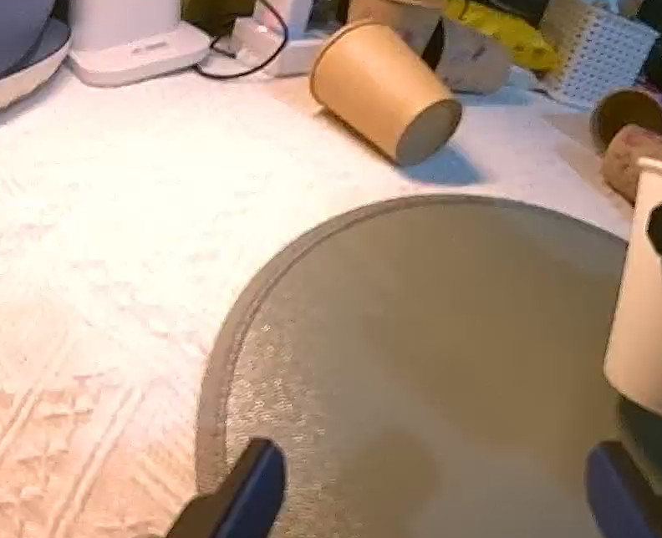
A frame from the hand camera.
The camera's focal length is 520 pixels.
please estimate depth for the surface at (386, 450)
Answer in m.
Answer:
0.155m
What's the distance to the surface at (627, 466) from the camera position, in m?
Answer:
0.090m
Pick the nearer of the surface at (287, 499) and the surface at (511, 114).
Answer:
the surface at (287, 499)
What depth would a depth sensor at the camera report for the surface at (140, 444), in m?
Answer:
0.142m
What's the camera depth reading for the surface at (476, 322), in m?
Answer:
0.207m
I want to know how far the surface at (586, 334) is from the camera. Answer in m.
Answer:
0.215m
